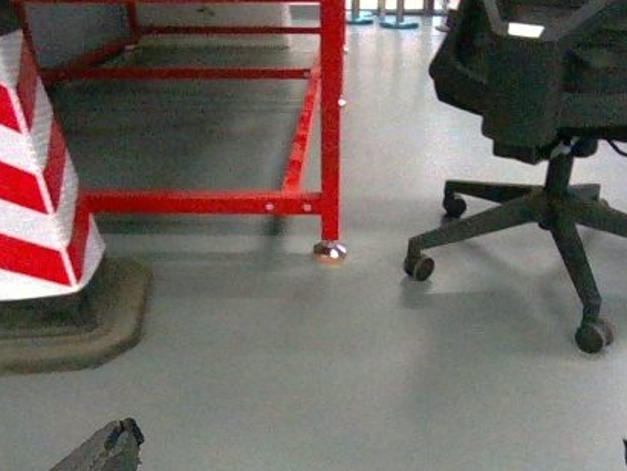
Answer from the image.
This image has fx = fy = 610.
**What distance is the office chair seen at column 574, row 57 from the camera at?
Options: 1.033 m | 0.131 m | 0.261 m | 0.519 m**
1.033 m

**If I'm looking through this camera, how far away is point column 17, row 366?
Options: 1.022 m | 0.602 m**
1.022 m

**From this vantage point, how far off is point column 566, row 165?
Options: 1.270 m | 2.672 m | 0.287 m | 0.604 m**
1.270 m

**Is it point column 624, row 48 or point column 297, row 196 that's farther from the camera?
Options: point column 297, row 196 | point column 624, row 48**
point column 297, row 196

**which of point column 20, row 263 and point column 534, row 309 does the camera see from farther away
Options: point column 20, row 263 | point column 534, row 309**
point column 534, row 309

**I'd like the distance from the camera to point column 31, row 305.
Options: 1.060 m | 0.716 m**
1.060 m

